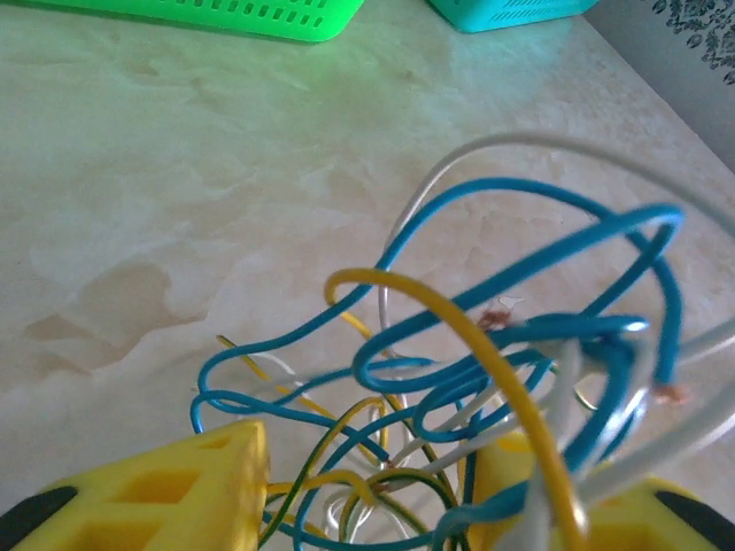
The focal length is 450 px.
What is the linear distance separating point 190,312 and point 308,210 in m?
0.07

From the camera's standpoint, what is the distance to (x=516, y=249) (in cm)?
23.2

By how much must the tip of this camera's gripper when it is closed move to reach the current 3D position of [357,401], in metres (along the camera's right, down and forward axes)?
(-0.002, 0.006, 0.056)

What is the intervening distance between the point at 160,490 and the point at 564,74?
17.52 inches

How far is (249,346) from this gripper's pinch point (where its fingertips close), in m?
0.06

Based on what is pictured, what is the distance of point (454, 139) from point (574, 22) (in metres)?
0.36

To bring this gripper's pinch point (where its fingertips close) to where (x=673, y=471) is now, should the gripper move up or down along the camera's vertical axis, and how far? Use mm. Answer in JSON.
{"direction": "down", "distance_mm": 52}

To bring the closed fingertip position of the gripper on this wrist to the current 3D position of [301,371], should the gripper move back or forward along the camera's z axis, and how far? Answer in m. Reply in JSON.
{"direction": "forward", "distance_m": 0.053}

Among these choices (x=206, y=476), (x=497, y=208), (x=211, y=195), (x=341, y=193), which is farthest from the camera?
(x=497, y=208)

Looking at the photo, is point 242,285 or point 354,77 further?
point 354,77

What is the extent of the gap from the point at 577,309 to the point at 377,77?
167mm

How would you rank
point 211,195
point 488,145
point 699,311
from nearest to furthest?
1. point 211,195
2. point 488,145
3. point 699,311

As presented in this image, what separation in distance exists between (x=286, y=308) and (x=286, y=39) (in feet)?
0.52

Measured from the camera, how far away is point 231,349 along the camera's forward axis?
13.5 cm

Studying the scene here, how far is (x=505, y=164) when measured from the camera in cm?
27.1

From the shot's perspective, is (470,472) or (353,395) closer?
(470,472)

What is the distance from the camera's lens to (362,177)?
207 mm

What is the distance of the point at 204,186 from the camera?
16.6 centimetres

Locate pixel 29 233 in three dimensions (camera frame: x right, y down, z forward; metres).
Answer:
(-0.097, -0.013, 0.130)

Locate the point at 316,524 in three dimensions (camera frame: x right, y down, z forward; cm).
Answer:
(-1.2, 6.9, 12.6)

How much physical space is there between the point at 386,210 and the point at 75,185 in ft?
0.39

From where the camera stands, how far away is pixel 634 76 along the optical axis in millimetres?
492

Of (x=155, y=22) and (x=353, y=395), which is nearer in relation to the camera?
(x=353, y=395)

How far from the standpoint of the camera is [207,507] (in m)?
0.06

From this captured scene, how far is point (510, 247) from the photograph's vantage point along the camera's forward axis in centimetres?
23.1

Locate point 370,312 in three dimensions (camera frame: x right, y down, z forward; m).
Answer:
(0.004, 0.013, 0.171)

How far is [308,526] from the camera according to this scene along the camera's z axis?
12.0 cm
